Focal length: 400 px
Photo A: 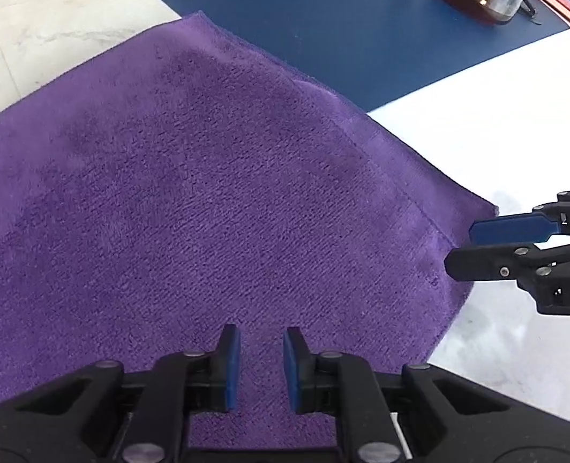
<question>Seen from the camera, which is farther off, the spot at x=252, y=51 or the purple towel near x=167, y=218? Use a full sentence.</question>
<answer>Of the pair the spot at x=252, y=51 and the purple towel near x=167, y=218, the one farther out is the spot at x=252, y=51.</answer>
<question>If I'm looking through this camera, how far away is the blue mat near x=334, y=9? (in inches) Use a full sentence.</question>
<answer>The blue mat near x=334, y=9 has a depth from the camera of 13.8 inches.</answer>
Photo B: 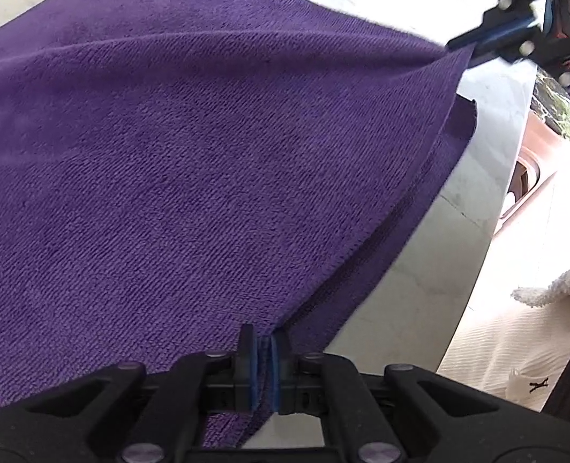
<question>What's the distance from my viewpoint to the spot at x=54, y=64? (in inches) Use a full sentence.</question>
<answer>The spot at x=54, y=64 is at a depth of 6.8 inches.</answer>
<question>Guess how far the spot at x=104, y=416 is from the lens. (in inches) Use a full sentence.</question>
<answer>The spot at x=104, y=416 has a depth from the camera of 2.6 inches.</answer>
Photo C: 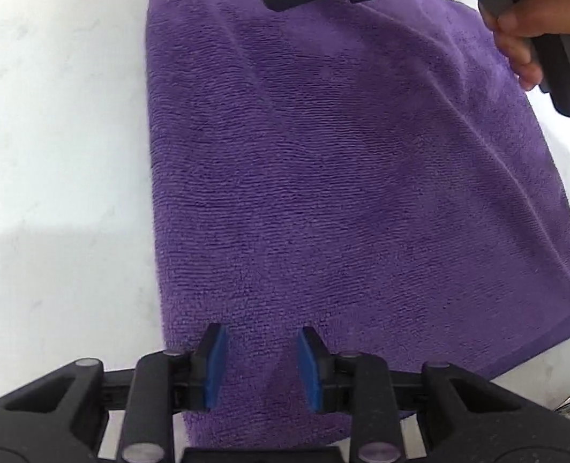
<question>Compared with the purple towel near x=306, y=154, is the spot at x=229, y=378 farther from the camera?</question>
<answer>No.</answer>
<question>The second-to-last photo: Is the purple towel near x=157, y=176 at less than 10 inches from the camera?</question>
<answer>Yes.</answer>
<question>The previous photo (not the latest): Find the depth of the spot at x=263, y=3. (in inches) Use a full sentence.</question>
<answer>The distance from the camera to the spot at x=263, y=3 is 9.8 inches.</answer>
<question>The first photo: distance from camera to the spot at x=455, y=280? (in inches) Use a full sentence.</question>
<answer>The distance from the camera to the spot at x=455, y=280 comes out to 8.7 inches.</answer>
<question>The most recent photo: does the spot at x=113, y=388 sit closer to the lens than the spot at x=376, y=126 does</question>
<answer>Yes.</answer>
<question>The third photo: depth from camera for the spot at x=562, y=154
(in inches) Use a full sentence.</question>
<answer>The camera is separated from the spot at x=562, y=154 by 12.8 inches.</answer>
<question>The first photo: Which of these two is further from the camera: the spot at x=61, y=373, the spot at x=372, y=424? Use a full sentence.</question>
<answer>Looking at the spot at x=61, y=373 and the spot at x=372, y=424, the one further back is the spot at x=61, y=373.</answer>
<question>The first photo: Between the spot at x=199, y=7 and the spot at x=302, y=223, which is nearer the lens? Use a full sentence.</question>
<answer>Between the spot at x=302, y=223 and the spot at x=199, y=7, the lens is nearest to the spot at x=302, y=223.</answer>
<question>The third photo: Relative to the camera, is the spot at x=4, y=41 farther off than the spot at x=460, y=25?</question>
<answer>No.</answer>
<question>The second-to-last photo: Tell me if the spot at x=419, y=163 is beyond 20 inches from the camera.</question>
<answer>No.</answer>
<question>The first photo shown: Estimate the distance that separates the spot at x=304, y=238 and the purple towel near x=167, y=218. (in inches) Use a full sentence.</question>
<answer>As the crow flies, the spot at x=304, y=238 to the purple towel near x=167, y=218 is 2.8 inches.</answer>
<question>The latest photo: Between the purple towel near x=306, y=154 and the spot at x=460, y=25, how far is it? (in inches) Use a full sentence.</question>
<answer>The straight-line distance between the spot at x=460, y=25 and the purple towel near x=306, y=154 is 9.6 inches.</answer>
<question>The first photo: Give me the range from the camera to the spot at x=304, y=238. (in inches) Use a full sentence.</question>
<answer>Looking through the camera, the spot at x=304, y=238 is about 8.1 inches away.</answer>
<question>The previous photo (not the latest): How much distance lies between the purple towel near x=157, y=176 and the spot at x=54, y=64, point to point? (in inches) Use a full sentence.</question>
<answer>distance from the purple towel near x=157, y=176 to the spot at x=54, y=64 is roughly 3.7 inches</answer>
